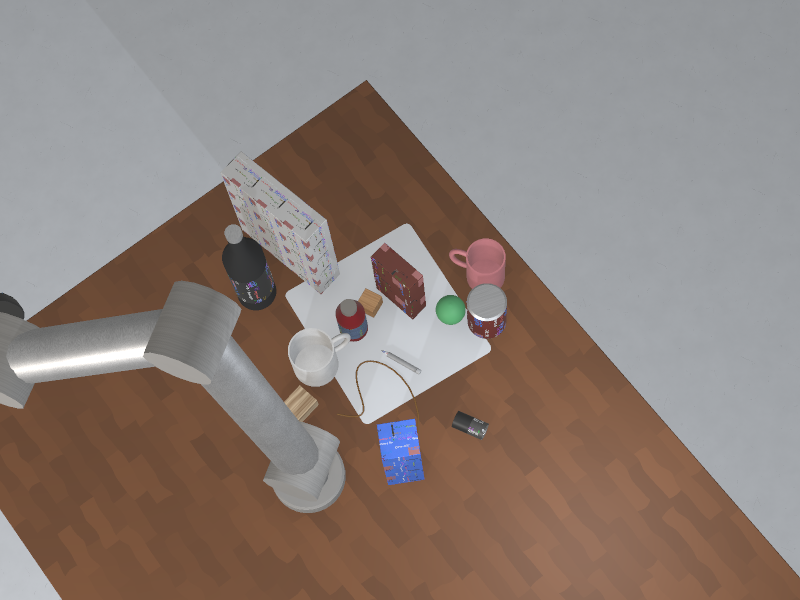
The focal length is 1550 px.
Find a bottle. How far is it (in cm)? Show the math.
Pixel: (248, 270)
Edge pixels: (228, 274), (265, 259)
Apparent size = √((265 - 228)² + (274 - 259)²) = 40 px
Real size ≈ 7.2 cm
Depth = focal length · real size / apparent size = 1550 · 7.2 / 40 = 279.0 cm
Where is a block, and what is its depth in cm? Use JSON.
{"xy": [370, 302], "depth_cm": 293.6}
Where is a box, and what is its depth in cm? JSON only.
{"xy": [398, 281], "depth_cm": 281.2}
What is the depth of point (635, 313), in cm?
382.0
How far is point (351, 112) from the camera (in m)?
3.116
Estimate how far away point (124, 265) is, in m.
3.028
